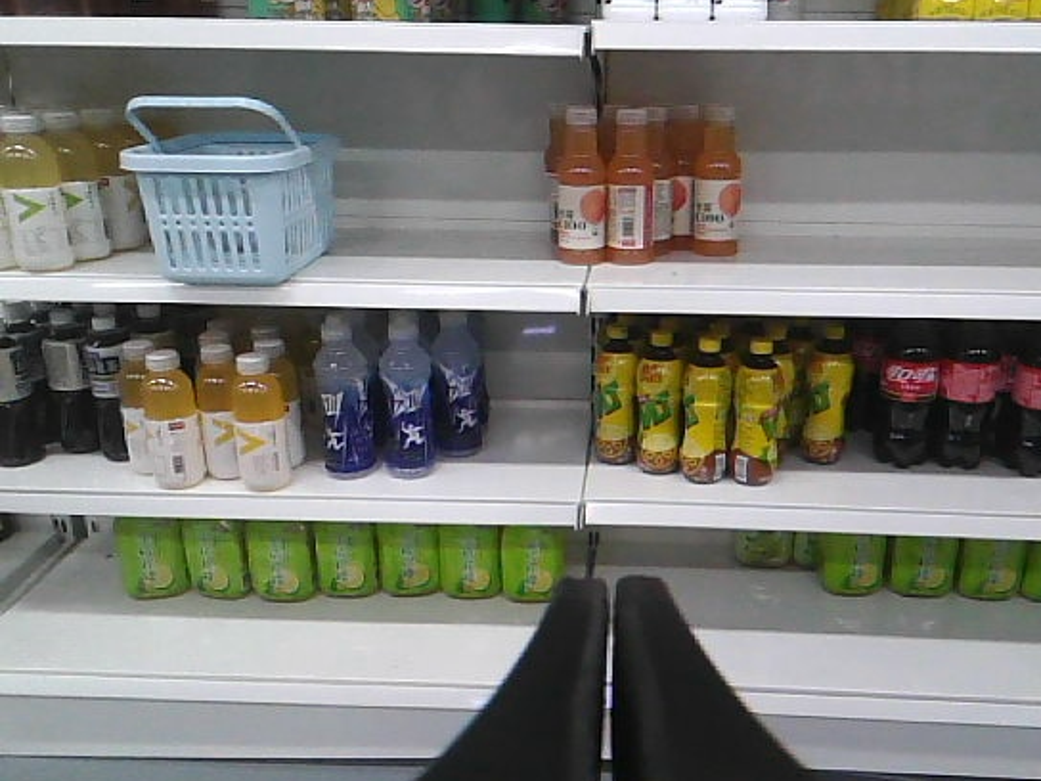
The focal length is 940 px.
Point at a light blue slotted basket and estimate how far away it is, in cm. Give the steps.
Position in the image: (226, 194)
Endpoints: (138, 191), (333, 191)
Apparent span = 333 − 138 = 195 px
True span ≈ 21.1 cm
Depth = focal length × true span ÷ apparent span = 940 × 21.1 ÷ 195 = 101.7 cm
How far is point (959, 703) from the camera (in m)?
1.286
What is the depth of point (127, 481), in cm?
117.2
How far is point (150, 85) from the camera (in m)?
1.272
